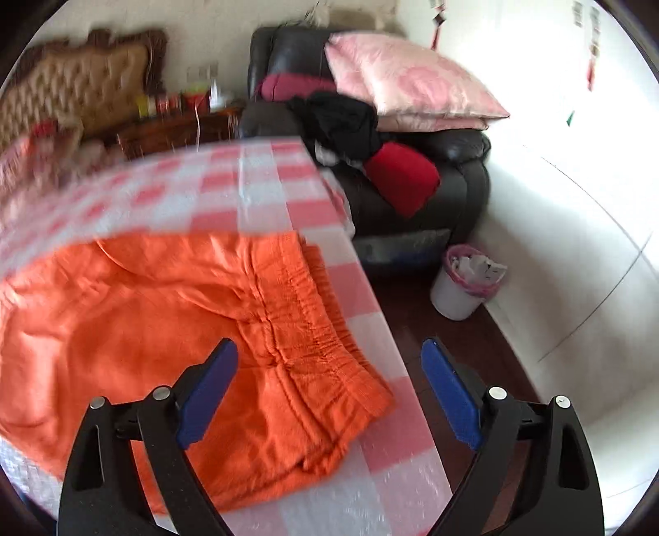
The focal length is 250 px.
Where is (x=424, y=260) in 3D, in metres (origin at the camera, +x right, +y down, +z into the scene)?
(0.355, -0.048, 0.929)

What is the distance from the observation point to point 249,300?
0.175 meters

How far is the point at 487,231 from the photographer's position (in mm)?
870

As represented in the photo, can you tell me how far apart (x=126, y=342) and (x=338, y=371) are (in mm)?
157

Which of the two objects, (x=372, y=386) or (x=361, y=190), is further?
(x=361, y=190)

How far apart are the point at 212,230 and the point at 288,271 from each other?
0.121 meters

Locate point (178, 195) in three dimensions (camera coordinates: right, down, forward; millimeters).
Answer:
(-212, -108, 295)

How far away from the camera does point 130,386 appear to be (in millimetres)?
119

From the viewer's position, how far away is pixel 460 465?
55.4 centimetres

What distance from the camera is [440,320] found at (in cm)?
92.5

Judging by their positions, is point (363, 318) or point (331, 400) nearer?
point (331, 400)

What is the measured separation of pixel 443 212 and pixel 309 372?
2.523ft

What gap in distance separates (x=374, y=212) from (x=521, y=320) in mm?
704

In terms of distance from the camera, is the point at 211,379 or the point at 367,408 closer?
the point at 211,379

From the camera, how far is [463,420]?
65mm

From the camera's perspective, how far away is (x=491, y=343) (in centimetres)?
86.0

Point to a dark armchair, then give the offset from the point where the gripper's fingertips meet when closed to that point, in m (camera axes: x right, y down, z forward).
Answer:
(465, 184), offset (0.457, -0.339, 0.616)

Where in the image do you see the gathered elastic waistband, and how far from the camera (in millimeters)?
(296, 330), 163 millimeters

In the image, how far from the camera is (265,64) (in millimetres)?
832

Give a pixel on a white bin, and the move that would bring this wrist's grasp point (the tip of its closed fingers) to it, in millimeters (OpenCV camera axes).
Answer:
(465, 285), offset (446, 3, 637)
